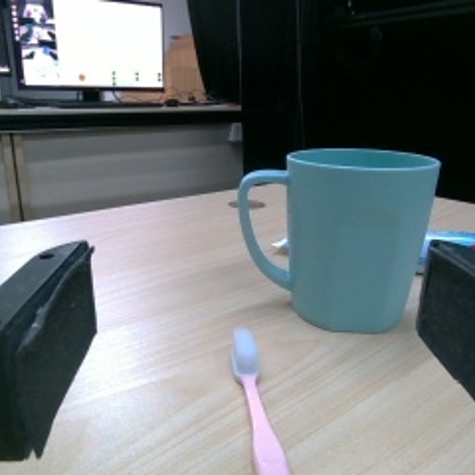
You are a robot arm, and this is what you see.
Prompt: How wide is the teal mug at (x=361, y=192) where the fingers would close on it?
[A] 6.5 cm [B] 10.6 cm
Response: [B] 10.6 cm

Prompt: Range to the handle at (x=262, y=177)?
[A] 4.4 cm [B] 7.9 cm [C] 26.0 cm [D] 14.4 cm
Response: [C] 26.0 cm

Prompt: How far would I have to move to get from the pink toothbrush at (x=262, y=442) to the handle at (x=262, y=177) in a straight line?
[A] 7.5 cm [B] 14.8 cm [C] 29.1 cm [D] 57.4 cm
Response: [B] 14.8 cm

